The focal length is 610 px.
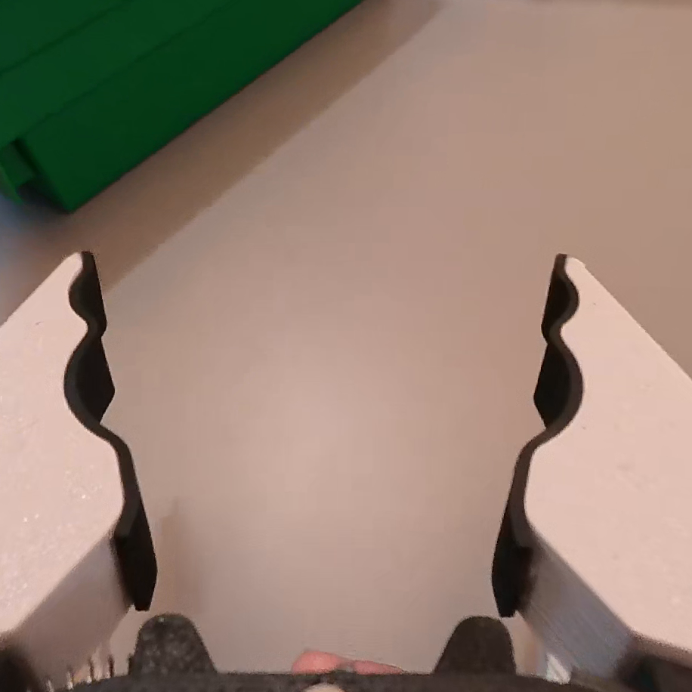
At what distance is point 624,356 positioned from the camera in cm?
9.8

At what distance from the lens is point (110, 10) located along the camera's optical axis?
0.225 meters

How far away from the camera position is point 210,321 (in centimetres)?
24.0

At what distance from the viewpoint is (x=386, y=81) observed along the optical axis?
1.049 ft

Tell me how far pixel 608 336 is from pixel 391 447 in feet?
0.387

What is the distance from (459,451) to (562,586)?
0.142 metres

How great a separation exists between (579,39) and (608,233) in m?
0.147

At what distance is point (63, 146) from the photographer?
24.4 centimetres

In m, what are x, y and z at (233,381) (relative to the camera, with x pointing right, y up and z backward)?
(-0.042, -0.012, -0.226)

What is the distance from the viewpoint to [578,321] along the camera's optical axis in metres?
0.105

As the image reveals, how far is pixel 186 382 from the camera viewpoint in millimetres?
226

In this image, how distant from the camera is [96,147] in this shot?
0.260m

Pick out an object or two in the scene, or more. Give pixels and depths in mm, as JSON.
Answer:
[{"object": "grey table", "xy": [619, 204], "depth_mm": 268}]

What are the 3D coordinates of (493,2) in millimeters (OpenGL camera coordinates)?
(90, 211, -359)
